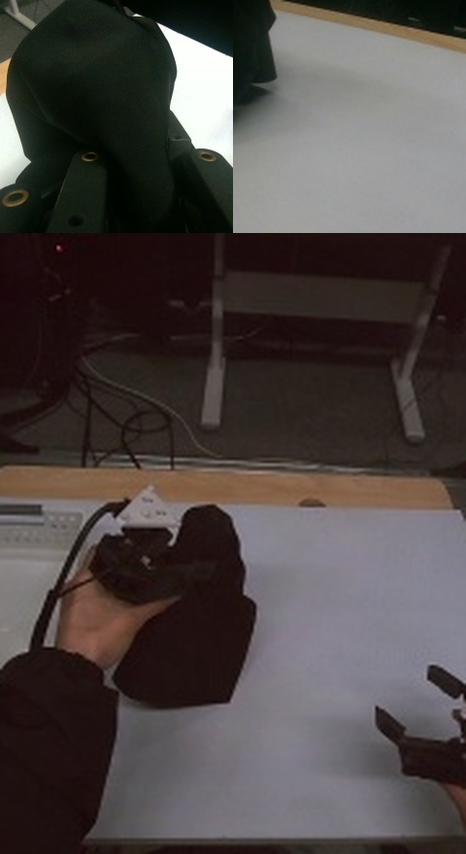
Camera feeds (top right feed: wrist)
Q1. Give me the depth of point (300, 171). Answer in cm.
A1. 25.7 cm

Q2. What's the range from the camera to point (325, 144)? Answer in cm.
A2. 28.5 cm

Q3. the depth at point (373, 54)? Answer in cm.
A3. 43.8 cm

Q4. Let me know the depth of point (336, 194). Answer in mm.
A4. 240 mm

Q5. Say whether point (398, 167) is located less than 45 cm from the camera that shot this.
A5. Yes

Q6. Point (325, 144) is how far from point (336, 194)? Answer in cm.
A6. 5.6 cm

